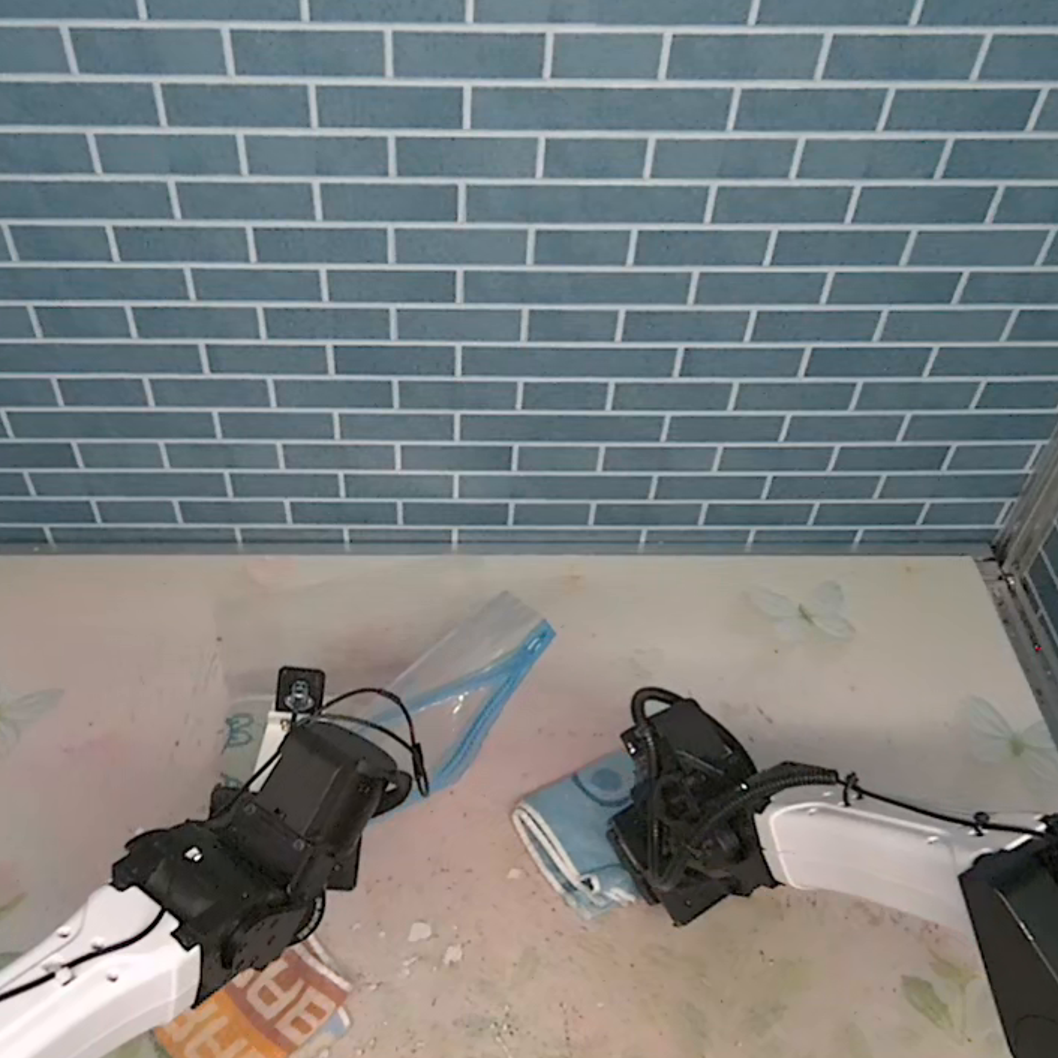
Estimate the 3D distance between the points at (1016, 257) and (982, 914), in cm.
73.4
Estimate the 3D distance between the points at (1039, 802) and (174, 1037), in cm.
81.2
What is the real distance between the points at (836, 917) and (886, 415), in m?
0.52
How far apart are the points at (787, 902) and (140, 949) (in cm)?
63.0
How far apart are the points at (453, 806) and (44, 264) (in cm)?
62.1
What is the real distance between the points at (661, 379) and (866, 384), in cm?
20.9
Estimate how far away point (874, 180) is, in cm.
94.3
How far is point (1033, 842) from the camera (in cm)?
54.3
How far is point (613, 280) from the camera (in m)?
1.01
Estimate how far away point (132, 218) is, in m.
0.97
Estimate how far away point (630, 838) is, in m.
0.88
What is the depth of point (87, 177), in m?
0.94
